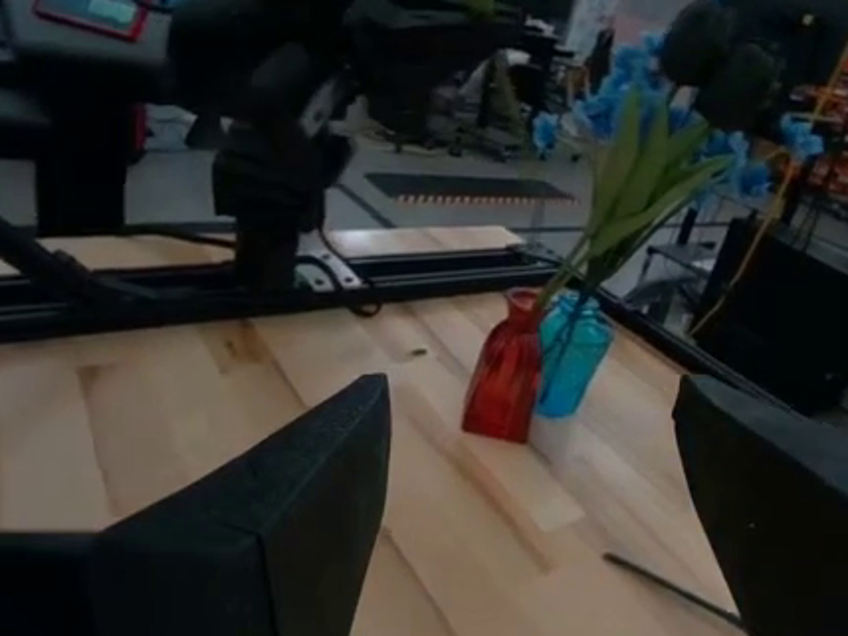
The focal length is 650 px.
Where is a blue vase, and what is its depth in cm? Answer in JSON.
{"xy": [577, 333], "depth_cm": 51.7}
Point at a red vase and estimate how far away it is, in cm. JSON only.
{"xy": [498, 397], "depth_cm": 48.3}
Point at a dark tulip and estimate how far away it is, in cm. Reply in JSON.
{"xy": [732, 102], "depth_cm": 32.4}
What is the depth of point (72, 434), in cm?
39.5
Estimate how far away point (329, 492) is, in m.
0.075
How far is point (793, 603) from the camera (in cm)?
7.4
